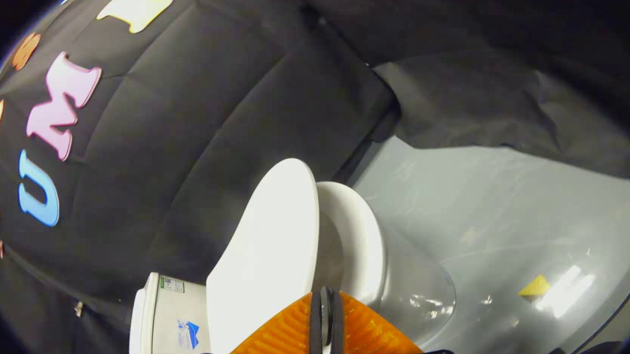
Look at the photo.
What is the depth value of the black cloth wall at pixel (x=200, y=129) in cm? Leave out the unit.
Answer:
65.8
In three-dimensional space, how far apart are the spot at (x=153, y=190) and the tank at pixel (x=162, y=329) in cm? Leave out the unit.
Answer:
50.5
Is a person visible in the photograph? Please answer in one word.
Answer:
No
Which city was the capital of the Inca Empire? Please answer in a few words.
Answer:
Cusco, in present-day Peru
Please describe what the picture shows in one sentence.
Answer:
A tilted view shows a white toilet on a shiny grey floor against black fabric decorated with colourful letters, with the orange fingers of a gripper at the bottom edge.
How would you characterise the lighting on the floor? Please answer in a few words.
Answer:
Bright, with glare reflections
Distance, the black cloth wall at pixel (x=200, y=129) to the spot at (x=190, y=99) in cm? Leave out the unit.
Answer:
10.8
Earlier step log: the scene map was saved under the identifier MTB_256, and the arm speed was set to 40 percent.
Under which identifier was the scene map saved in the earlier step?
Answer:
The scene map was saved under the identifier MTB_256.
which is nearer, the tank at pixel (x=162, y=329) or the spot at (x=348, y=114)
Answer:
tank at pixel (x=162, y=329)
